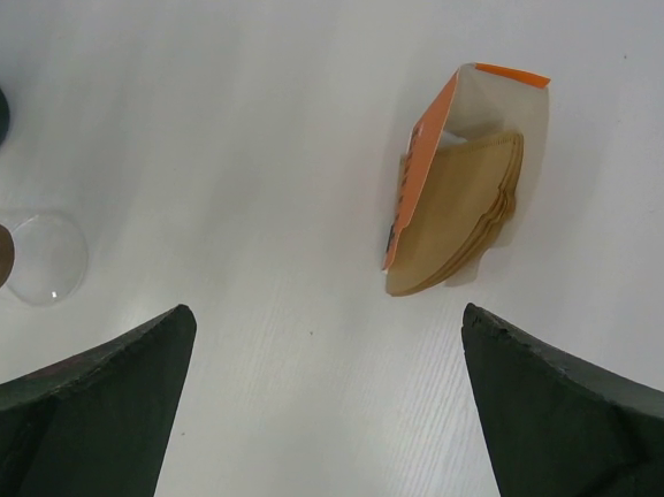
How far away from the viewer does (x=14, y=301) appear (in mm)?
411

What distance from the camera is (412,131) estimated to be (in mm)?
382

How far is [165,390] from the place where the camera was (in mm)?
123

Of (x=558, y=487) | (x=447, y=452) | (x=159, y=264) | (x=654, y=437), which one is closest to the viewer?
(x=654, y=437)

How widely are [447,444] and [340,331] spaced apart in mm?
129

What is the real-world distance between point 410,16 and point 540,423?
1.294ft

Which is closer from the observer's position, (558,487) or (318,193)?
(558,487)

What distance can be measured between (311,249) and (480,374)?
0.889ft

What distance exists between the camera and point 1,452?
63 mm

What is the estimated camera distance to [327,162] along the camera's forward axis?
0.397m

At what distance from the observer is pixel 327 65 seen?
15.92 inches

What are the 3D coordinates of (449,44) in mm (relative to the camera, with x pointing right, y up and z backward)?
(104, 181, -397)

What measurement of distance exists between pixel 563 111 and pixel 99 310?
1.454 ft

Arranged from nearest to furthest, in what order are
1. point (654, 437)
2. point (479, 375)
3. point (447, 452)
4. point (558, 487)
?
point (654, 437) < point (558, 487) < point (479, 375) < point (447, 452)

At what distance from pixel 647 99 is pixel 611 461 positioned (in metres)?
0.415

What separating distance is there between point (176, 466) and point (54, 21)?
426 millimetres

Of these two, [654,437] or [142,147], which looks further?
[142,147]

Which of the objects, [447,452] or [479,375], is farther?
[447,452]

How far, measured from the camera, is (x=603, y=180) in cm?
37.6

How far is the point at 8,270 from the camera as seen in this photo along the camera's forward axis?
33.1 centimetres

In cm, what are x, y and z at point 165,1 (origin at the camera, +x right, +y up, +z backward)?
(-15.6, 23.0, -42.2)

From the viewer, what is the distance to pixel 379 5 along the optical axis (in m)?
0.405

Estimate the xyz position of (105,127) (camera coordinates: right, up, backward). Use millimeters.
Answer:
(-209, 112, -417)
